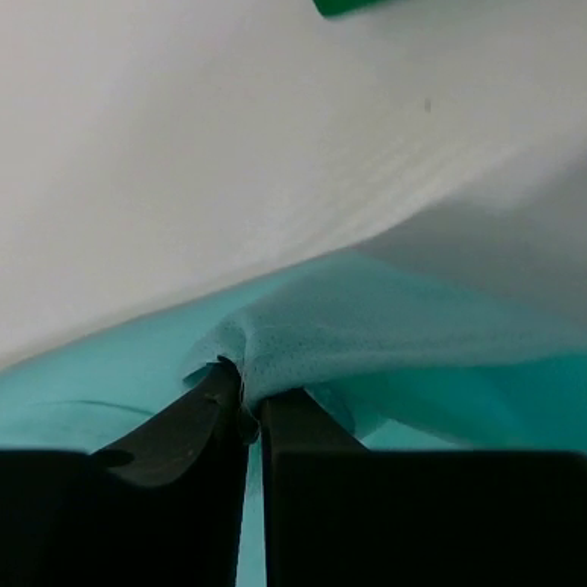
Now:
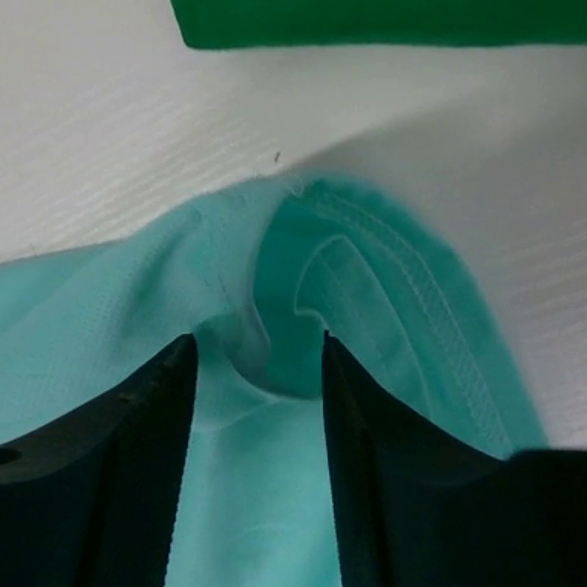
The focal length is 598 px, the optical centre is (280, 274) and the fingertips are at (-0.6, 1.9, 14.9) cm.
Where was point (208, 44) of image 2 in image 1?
[338, 10]
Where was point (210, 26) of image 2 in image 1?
out of view
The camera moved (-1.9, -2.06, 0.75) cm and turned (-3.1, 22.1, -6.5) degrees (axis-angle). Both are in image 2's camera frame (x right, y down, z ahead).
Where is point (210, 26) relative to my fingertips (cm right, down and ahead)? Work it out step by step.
In image 1: out of view, so can't triangulate
Depth ≈ 14.5 cm
Right of the camera = (x - centre x) * depth / focal length = (210 - 280) * 14.5 / 598 = -1.7 cm
Down from the camera = (y - centre y) * depth / focal length = (26 - 274) * 14.5 / 598 = -6.0 cm
Offset = (right, down, depth) - fingertips = (-1.7, -6.0, 14.5) - (-0.6, 1.9, 14.9) = (-1.1, -7.9, -0.4) cm
Between the fingers? no
